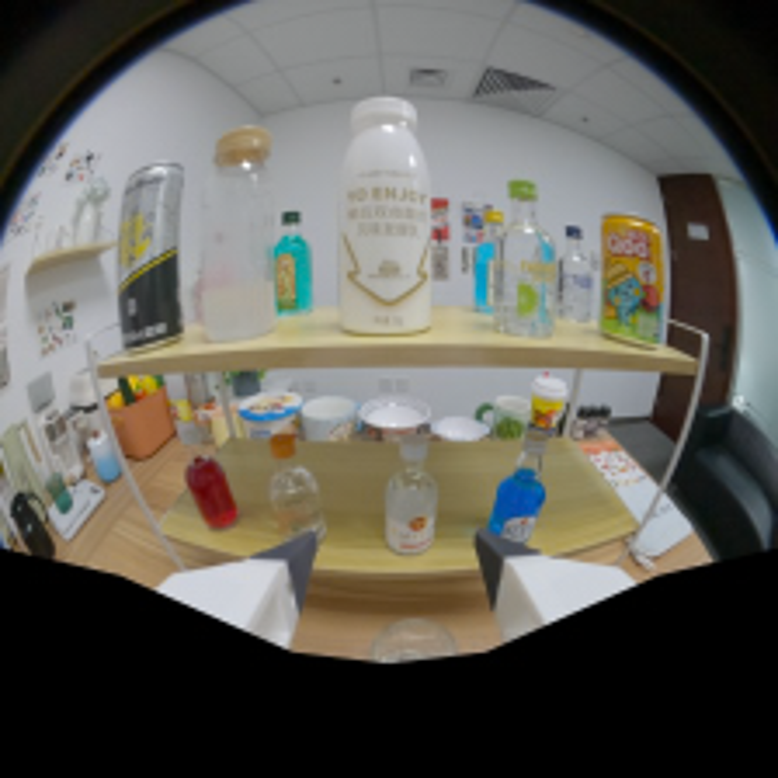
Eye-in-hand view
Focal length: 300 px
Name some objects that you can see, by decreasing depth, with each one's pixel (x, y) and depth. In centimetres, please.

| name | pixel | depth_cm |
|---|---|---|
| white bowl | [453, 428] | 66.1 |
| orange basket | [140, 428] | 53.3 |
| blue liquid bottle | [293, 258] | 24.2 |
| blue liquid bottle | [494, 220] | 22.8 |
| red liquid bottle | [210, 487] | 20.9 |
| clear bottle with cork | [296, 501] | 20.1 |
| blue liquid bottle | [519, 501] | 19.7 |
| clear bottle with cork | [411, 498] | 19.6 |
| clear bottle white cap | [415, 446] | 19.2 |
| clear bottle with cork | [526, 293] | 14.8 |
| clear bottle with cork | [237, 241] | 14.0 |
| clear bottle green cap | [519, 189] | 13.7 |
| white milk bottle | [383, 244] | 13.5 |

